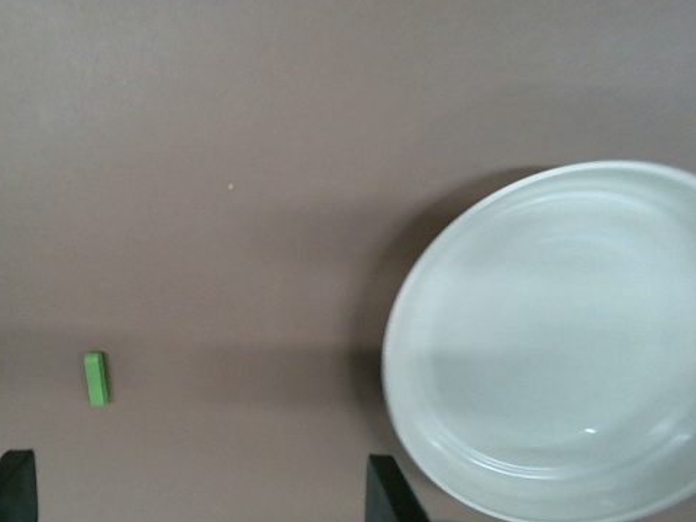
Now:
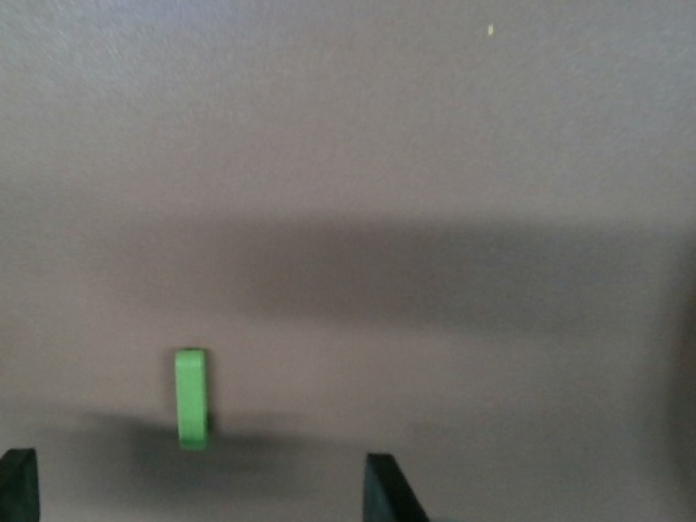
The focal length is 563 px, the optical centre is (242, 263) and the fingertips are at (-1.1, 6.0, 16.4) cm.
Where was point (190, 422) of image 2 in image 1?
[96, 393]
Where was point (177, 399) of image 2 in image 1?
[87, 380]
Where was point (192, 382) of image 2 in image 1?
[95, 370]
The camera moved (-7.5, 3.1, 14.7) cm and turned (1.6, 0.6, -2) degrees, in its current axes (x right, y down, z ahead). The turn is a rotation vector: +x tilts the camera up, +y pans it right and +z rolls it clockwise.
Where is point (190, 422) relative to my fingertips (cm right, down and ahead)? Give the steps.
Same point in image 1: (96, 393)
Lens distortion: small
With the camera's turn undone = (96, 393) rotated by (-1.6, -0.6, 2) degrees = (84, 405)
Shift in x = 84 - 190 = -106 px
Pixels from centre = 84 - 242 = -158 px
Depth = (focal length * move right - pixels from centre * move ahead) / shift = (563 * (-7.5) - (-158) * 14.7) / (-106) = (-4222.5 - (-2322.6)) / (-106) = -1899.9 / (-106) = 17.9 cm
Right of the camera = (x - centre x) * depth / focal length = (190 - 242) * 17.9 / 563 = -1.7 cm
Down from the camera = (y - centre y) * depth / focal length = (422 - 263) * 17.9 / 563 = 5.1 cm
Offset = (right, down, depth) - fingertips = (-1.7, 5.1, 17.9) - (-1.1, 6.0, 16.4) = (-0.6, -0.9, 1.5) cm
If I closed now, would that point be between the fingertips? no
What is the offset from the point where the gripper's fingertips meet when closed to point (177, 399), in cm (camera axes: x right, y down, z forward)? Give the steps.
Same point in image 1: (87, 380)
Lens distortion: small
With the camera's turn undone = (87, 380) rotated by (-1.6, -0.6, 2) degrees = (75, 391)
Shift in x = 75 - 177 = -102 px
Pixels from centre = 75 - 242 = -167 px
Depth = (focal length * move right - pixels from centre * move ahead) / shift = (563 * (-7.5) - (-167) * 14.7) / (-102) = (-4222.5 - (-2454.9)) / (-102) = -1767.6 / (-102) = 17.3 cm
Right of the camera = (x - centre x) * depth / focal length = (177 - 242) * 17.3 / 563 = -2.0 cm
Down from the camera = (y - centre y) * depth / focal length = (399 - 263) * 17.3 / 563 = 4.2 cm
Offset = (right, down, depth) - fingertips = (-2.0, 4.2, 17.3) - (-1.1, 6.0, 16.4) = (-0.9, -1.8, 0.9) cm
If I closed now, would that point be between the fingertips? maybe
